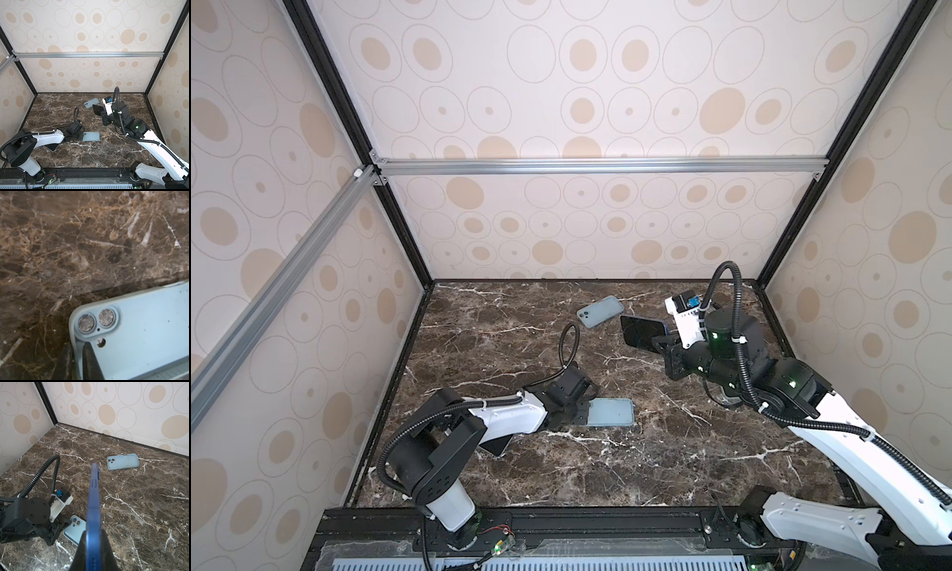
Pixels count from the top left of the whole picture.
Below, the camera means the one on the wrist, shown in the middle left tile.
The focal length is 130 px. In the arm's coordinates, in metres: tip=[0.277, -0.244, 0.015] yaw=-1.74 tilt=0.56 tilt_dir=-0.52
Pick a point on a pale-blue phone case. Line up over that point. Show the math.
Pale-blue phone case: pixel (152, 331)
Going straight down, the gripper lands at: (74, 347)
Gap right in the picture ≈ 0.072 m
Gap up in the picture ≈ 0.007 m
Picture right, in the arm's axes = (cos(yaw), sin(yaw)) = (cos(-1.74), sin(-1.74)) = (-0.168, -0.986)
Picture up, in the arm's axes = (-sin(yaw), cos(yaw)) = (0.986, -0.168)
Move = gap right × picture right + gap up × picture up = 0.072 × (-0.168, -0.986) + 0.007 × (0.986, -0.168) = (-0.005, -0.072) m
New position = tip + move = (0.277, -0.244) + (-0.005, -0.072) = (0.272, -0.316) m
Distance to move = √((-0.005)² + (-0.072)²) = 0.072 m
Lined up before moving (within 0.02 m)? 0.072 ≥ 0.02, so no
